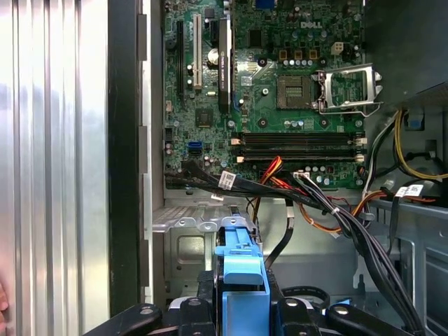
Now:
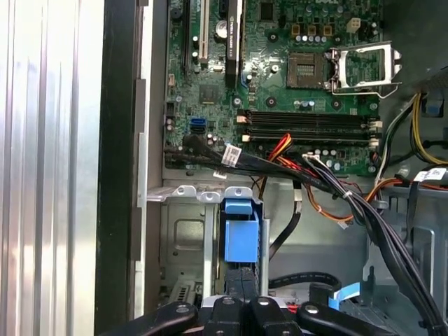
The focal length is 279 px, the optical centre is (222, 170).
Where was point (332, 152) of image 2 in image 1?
[322, 169]
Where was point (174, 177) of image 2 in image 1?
[175, 196]
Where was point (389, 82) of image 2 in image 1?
[372, 102]
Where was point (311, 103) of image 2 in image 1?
[301, 123]
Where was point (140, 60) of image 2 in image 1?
[141, 109]
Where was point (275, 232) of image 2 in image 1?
[271, 244]
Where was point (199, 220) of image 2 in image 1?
[199, 236]
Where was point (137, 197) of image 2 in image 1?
[144, 230]
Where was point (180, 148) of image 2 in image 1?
[179, 170]
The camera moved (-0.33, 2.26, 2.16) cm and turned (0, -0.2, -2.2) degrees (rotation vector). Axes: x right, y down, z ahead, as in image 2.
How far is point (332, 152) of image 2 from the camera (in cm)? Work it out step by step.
In image 1: (322, 169)
Lens distortion: small
With the camera's turn undone = (322, 169) rotated by (0, 0.2, 2.2) degrees = (323, 173)
Shift in y = 173 - 152 = 21 px
Pixels from centre = 173 - 170 = 3 px
Depth = (focal length × move down - pixels from centre × move ahead) / shift = (279 × 2.26 - 3 × 2.16) / 21 = (630.54 - 6.48) / 21 = 624.06 / 21 = 29.7 cm
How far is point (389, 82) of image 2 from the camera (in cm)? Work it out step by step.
In image 1: (372, 102)
Lens distortion: small
With the camera's turn undone = (372, 102) rotated by (0, 0.2, 2.2) degrees = (376, 108)
Shift in y = 108 - 82 = 26 px
Pixels from centre = 108 - 170 = -62 px
Depth = (focal length × move down - pixels from centre × move ahead) / shift = (279 × 2.26 - (-62) × 2.16) / 26 = (630.54 - (-133.92)) / 26 = 764.46 / 26 = 29.4 cm
